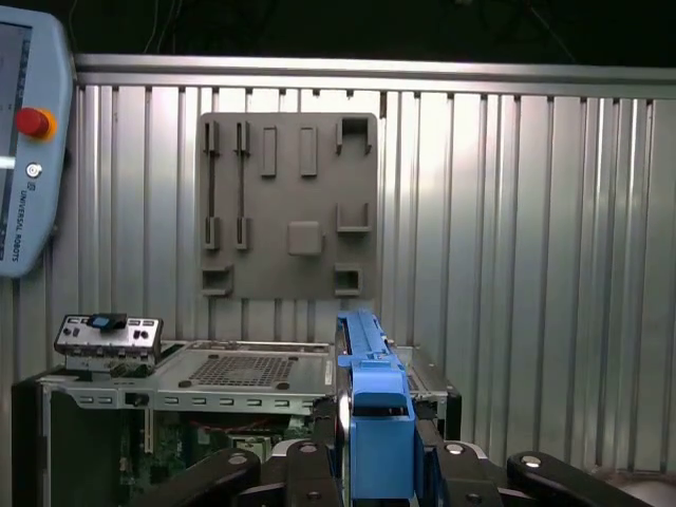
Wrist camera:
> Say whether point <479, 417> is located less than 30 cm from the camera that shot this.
No.
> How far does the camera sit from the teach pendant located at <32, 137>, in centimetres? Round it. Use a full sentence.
From where the picture was taken, the teach pendant located at <32, 137> is about 45 cm away.
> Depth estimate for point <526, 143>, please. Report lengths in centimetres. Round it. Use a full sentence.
Measured from the camera, point <526, 143> is 49 cm away.
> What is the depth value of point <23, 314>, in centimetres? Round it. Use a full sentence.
Relative to the camera, point <23, 314> sits at a depth of 50 cm.
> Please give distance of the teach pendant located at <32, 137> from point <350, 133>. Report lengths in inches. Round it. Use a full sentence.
The teach pendant located at <32, 137> and point <350, 133> sit about 14 in from each other.
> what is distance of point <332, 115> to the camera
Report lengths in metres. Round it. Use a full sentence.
From the lens, point <332, 115> is about 0.48 m away.
